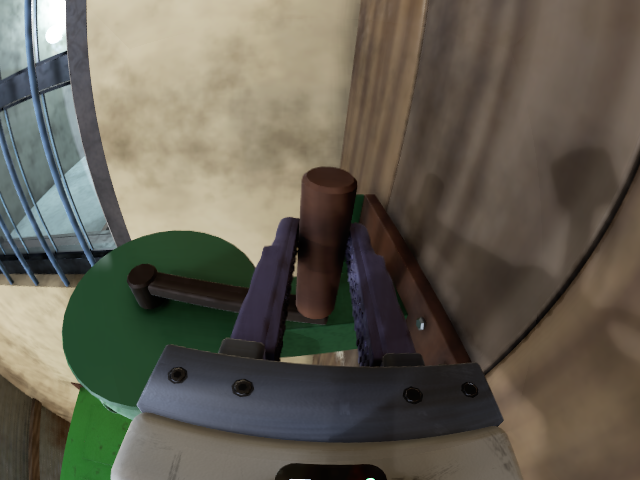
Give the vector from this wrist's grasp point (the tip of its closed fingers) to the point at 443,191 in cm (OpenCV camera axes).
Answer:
(9.5, -3.4, 3.7)

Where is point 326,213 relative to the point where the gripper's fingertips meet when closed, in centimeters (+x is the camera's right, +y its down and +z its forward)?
(0.1, -0.8, -4.0)

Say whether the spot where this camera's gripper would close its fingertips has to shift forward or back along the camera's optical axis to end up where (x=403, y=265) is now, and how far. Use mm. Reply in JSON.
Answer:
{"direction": "forward", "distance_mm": 81}

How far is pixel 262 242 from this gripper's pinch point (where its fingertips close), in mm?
465

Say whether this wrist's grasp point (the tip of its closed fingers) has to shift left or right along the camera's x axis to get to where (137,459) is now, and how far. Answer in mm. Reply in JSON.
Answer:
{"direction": "left", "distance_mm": 34}

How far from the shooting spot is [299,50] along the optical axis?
38.0 cm

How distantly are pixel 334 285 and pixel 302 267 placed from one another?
0.075 ft

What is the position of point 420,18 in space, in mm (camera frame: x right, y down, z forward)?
(92, -203, 191)

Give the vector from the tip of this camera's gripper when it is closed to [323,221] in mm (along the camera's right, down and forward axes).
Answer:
(0, -4, -37)

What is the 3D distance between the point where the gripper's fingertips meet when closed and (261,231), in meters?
0.446

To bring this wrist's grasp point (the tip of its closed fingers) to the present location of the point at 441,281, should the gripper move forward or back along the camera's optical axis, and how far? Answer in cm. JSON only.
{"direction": "forward", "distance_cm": 4.5}

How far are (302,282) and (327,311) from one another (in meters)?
0.030

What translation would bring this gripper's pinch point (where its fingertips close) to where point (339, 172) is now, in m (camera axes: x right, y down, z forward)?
(0.008, -0.029, -0.032)

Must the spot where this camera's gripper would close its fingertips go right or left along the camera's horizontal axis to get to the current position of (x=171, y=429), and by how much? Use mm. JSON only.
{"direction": "left", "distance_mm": 29}

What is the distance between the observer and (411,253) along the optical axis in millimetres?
259

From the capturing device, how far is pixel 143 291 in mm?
187

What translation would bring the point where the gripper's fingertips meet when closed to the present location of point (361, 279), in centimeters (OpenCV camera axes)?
(1.5, 2.0, -5.6)

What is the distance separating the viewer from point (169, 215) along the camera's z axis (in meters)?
0.525

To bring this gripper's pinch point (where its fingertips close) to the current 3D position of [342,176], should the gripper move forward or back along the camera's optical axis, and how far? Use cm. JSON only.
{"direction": "back", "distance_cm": 3.6}

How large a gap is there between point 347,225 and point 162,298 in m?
0.169
